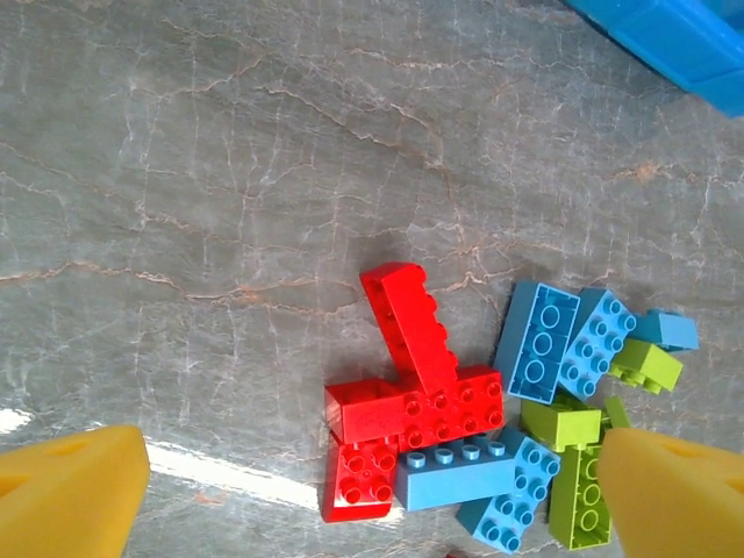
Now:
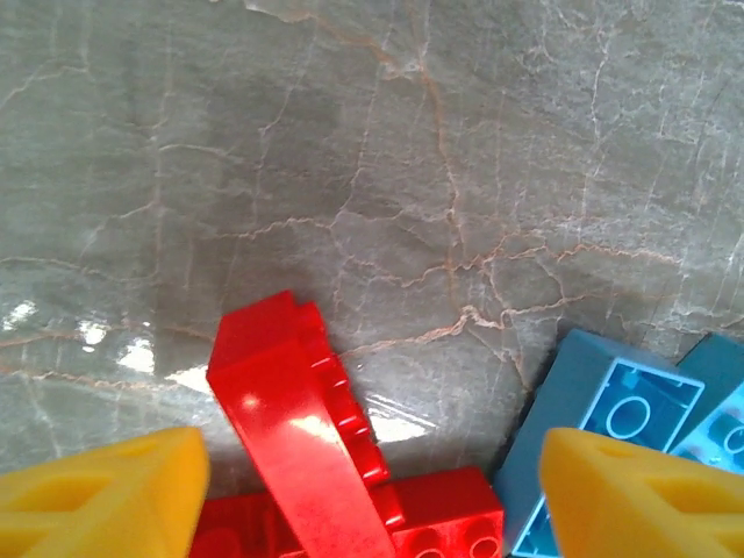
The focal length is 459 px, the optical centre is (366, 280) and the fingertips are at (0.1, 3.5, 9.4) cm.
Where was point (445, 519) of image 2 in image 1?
[474, 377]
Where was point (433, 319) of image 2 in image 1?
[453, 278]
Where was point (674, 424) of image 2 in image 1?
[571, 321]
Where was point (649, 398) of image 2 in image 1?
[557, 306]
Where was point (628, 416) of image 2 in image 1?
[550, 316]
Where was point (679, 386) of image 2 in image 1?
[569, 299]
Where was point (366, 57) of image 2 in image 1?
[419, 159]
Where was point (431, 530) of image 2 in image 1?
[468, 382]
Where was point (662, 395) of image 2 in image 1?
[563, 305]
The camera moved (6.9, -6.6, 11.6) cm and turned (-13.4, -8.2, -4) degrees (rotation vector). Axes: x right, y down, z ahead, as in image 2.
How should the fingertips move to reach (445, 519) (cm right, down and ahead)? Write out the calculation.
Match in image 1: (474, 377)
Lens distortion: small
Without the rotation = (474, 377) rotated by (13.4, 8.2, 4) degrees = (539, 280)
Shift in y = 280 - 519 = -239 px
Pixels from centre = 280 - 280 = 0 px
Depth = (focal length * move down - pixels from centre * move ahead) / shift = (459 * (-6.6) - 0 * 11.6) / (-239) = (-3029.4 - 0) / (-239) = -3029.4 / (-239) = 12.7 cm
Right of the camera = (x - centre x) * depth / focal length = (445 - 366) * 12.7 / 459 = 2.2 cm
Down from the camera = (y - centre y) * depth / focal length = (519 - 280) * 12.7 / 459 = 6.6 cm
Offset = (right, down, depth) - fingertips = (2.2, 6.6, 12.7) - (0.1, 3.5, 9.4) = (2.1, 3.1, 3.3) cm
Between the fingers? no
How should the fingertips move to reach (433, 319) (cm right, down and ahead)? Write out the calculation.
Match in image 1: (453, 278)
Lens distortion: small
Without the rotation = (453, 278) rotated by (13.4, 8.2, 4) degrees = (531, 175)
Shift in y = 175 - 319 = -144 px
Pixels from centre = 175 - 280 = -105 px
Depth = (focal length * move down - pixels from centre * move ahead) / shift = (459 * (-6.6) - (-105) * 11.6) / (-144) = (-3029.4 - (-1218)) / (-144) = -1811.4 / (-144) = 12.6 cm
Right of the camera = (x - centre x) * depth / focal length = (433 - 366) * 12.6 / 459 = 1.8 cm
Down from the camera = (y - centre y) * depth / focal length = (319 - 280) * 12.6 / 459 = 1.1 cm
Offset = (right, down, depth) - fingertips = (1.8, 1.1, 12.6) - (0.1, 3.5, 9.4) = (1.7, -2.4, 3.2) cm
Between the fingers? no
